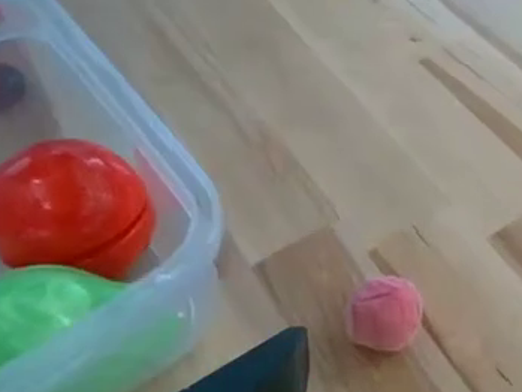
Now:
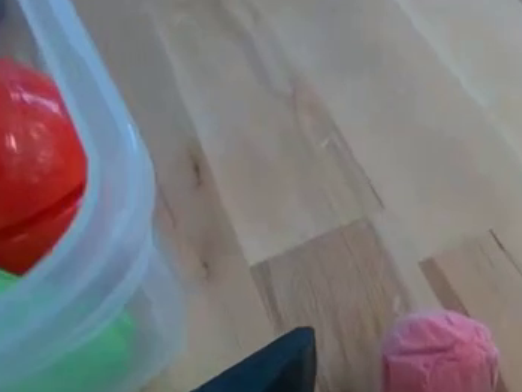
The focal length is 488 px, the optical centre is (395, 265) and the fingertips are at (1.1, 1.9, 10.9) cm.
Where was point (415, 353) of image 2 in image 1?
[371, 298]
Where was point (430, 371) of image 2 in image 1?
[380, 308]
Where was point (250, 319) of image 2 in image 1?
[255, 301]
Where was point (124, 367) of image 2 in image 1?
[173, 343]
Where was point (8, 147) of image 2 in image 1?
[92, 197]
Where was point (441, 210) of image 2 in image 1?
[378, 215]
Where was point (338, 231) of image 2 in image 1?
[310, 236]
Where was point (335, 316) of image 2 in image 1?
[315, 293]
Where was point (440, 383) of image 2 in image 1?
[387, 316]
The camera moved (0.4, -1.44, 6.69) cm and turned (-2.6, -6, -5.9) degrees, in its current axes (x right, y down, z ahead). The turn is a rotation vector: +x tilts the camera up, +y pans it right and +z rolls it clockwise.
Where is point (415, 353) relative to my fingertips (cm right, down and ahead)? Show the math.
Match in image 1: (371, 298)
Lens distortion: small
Without the rotation = (371, 298) rotated by (2.6, 6, 5.9) degrees = (420, 276)
Disparity in y = 276 - 353 = -77 px
Pixels from centre = 276 - 265 = 11 px
Depth = (focal length × move down - pixels from centre × move ahead) / disparity = (488 × (-1.44) - 11 × 6.69) / (-77) = (-702.72 - 73.59) / (-77) = -776.31 / (-77) = 10.1 cm
Right of the camera = (x - centre x) × depth / focal length = (415 - 395) × 10.1 / 488 = 0.4 cm
Down from the camera = (y - centre y) × depth / focal length = (353 - 265) × 10.1 / 488 = 1.8 cm
Offset = (right, down, depth) - fingertips = (0.4, 1.8, 10.1) - (1.1, 1.9, 10.9) = (-0.7, -0.1, -0.8) cm
Between the fingers? yes
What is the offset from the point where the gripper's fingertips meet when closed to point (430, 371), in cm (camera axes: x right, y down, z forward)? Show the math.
Match in image 1: (380, 308)
Lens distortion: small
Without the rotation = (380, 308) rotated by (2.6, 6, 5.9) degrees = (428, 287)
Disparity in y = 287 - 371 = -84 px
Pixels from centre = 287 - 265 = 22 px
Depth = (focal length × move down - pixels from centre × move ahead) / disparity = (488 × (-1.44) - 22 × 6.69) / (-84) = (-702.72 - 147.18) / (-84) = -849.9 / (-84) = 10.1 cm
Right of the camera = (x - centre x) × depth / focal length = (430 - 395) × 10.1 / 488 = 0.7 cm
Down from the camera = (y - centre y) × depth / focal length = (371 - 265) × 10.1 / 488 = 2.2 cm
Offset = (right, down, depth) - fingertips = (0.7, 2.2, 10.1) - (1.1, 1.9, 10.9) = (-0.4, 0.3, -0.8) cm
Between the fingers? yes
